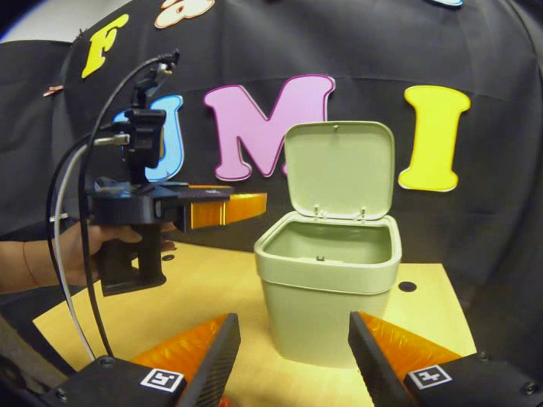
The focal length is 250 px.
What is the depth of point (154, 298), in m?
0.540
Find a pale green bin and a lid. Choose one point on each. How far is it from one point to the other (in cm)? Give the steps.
Pale green bin: pixel (326, 252), depth ≈ 48.7 cm
Lid: pixel (337, 150), depth ≈ 38.7 cm
Difference in the image plane ≈ 20.5 cm
Depth difference = 48.7 - 38.7 = 10.0 cm
Total distance = √(difference in the image plane² + depth difference²) = √(20.5² + 10.0²) = 22.8 cm
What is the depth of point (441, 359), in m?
0.075
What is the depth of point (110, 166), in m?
0.669
